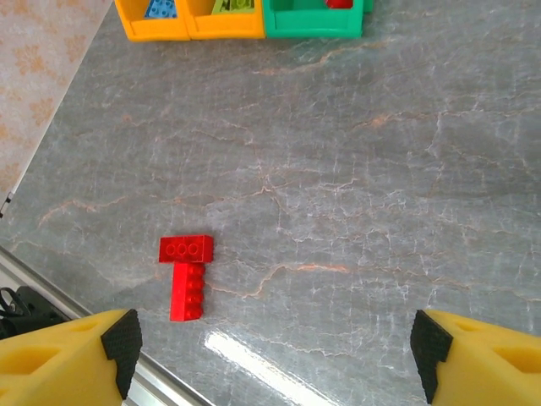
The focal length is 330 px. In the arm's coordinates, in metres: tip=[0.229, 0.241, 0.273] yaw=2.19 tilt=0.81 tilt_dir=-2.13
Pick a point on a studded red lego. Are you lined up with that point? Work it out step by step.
Studded red lego: pixel (183, 249)
Going straight down, the gripper lands at: (372, 303)
Gap right in the picture ≈ -0.212 m
Gap up in the picture ≈ 0.061 m
Picture right, in the arm's axes = (cos(yaw), sin(yaw)) = (cos(2.19), sin(2.19)) = (-0.580, 0.814)
Picture up, in the arm's axes = (-sin(yaw), cos(yaw)) = (-0.814, -0.580)
Move = gap right · picture right + gap up · picture up = -0.212 · (-0.580, 0.814) + 0.061 · (-0.814, -0.580) = (0.073, -0.208) m
New position = tip + move = (0.229, 0.241) + (0.073, -0.208) = (0.302, 0.033) m
Distance to move = √(0.073² + (-0.208)²) = 0.220 m
Lined up (within 0.02 m)? 0.220 ≥ 0.02, so no
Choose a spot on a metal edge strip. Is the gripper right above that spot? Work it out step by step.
Metal edge strip: pixel (155, 386)
Going straight down, the gripper lands at: (372, 303)
Gap right in the picture ≈ -0.256 m
Gap up in the picture ≈ -0.097 m
Picture right, in the arm's axes = (cos(yaw), sin(yaw)) = (cos(2.19), sin(2.19)) = (-0.580, 0.814)
Picture up, in the arm's axes = (-sin(yaw), cos(yaw)) = (-0.814, -0.580)
Move = gap right · picture right + gap up · picture up = -0.256 · (-0.580, 0.814) + (-0.097) · (-0.814, -0.580) = (0.227, -0.152) m
New position = tip + move = (0.229, 0.241) + (0.227, -0.152) = (0.456, 0.089) m
Distance to move = √(0.227² + (-0.152)²) = 0.273 m
Lined up (within 0.02 m)? 0.273 ≥ 0.02, so no
